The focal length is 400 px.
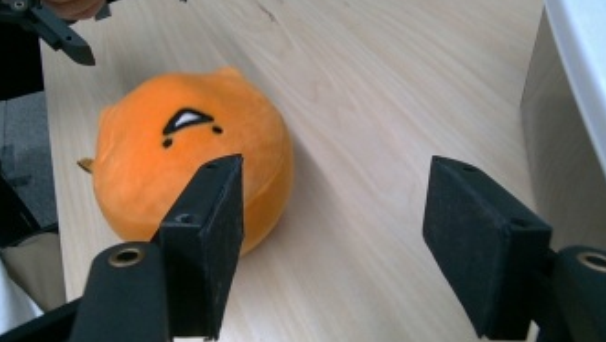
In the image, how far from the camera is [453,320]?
0.232 metres

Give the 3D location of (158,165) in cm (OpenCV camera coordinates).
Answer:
(-7.4, -0.3, 20.3)

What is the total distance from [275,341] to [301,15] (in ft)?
1.148

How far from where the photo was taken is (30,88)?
1265 millimetres

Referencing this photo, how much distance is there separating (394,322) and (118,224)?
0.549 feet

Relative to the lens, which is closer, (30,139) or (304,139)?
(304,139)

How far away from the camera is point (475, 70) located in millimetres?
355

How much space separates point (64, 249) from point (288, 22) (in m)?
0.316

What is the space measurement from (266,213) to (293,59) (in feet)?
0.728

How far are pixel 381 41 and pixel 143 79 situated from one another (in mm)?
253

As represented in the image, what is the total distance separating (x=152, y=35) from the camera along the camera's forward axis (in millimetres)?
470

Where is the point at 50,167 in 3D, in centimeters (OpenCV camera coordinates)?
(-85.7, -1.3, 132.5)

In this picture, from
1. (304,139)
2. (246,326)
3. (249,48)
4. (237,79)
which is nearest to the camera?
(246,326)

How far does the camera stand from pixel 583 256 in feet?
0.222

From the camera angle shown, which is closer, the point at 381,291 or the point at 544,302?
the point at 544,302

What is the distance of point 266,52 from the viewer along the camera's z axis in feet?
1.365

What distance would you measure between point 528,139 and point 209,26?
35.7 cm

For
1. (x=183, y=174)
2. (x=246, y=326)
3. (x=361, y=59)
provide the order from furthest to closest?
1. (x=361, y=59)
2. (x=246, y=326)
3. (x=183, y=174)

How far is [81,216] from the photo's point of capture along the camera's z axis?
0.317 metres

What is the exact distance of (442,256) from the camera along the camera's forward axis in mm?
95

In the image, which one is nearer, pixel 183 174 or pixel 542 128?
pixel 183 174

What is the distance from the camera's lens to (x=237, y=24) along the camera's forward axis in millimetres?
455

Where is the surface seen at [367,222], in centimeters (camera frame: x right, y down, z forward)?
(4.4, 3.5, 27.9)
